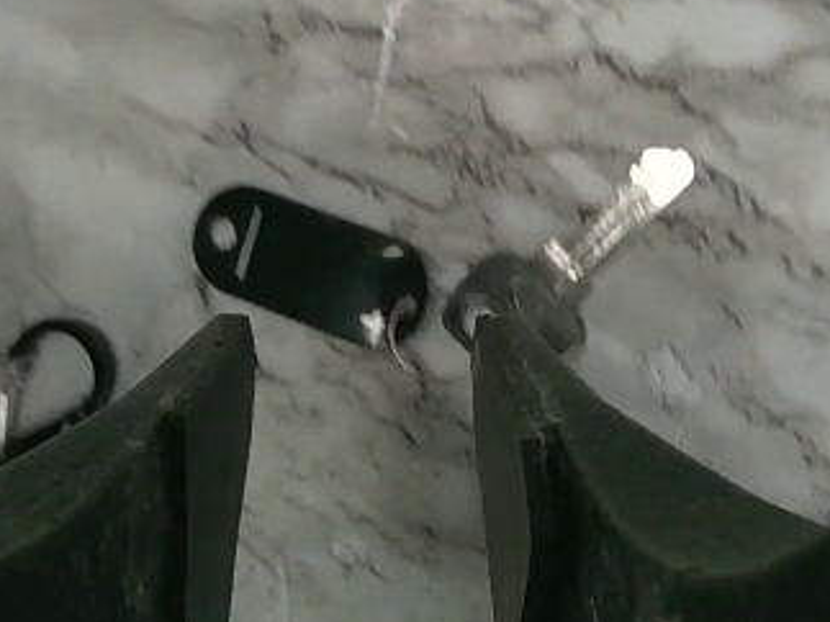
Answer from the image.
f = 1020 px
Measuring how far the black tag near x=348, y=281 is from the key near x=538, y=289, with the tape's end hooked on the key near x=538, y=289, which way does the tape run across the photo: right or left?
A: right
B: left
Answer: B
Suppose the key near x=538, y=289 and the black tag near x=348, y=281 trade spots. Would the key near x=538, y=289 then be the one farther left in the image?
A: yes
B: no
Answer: A
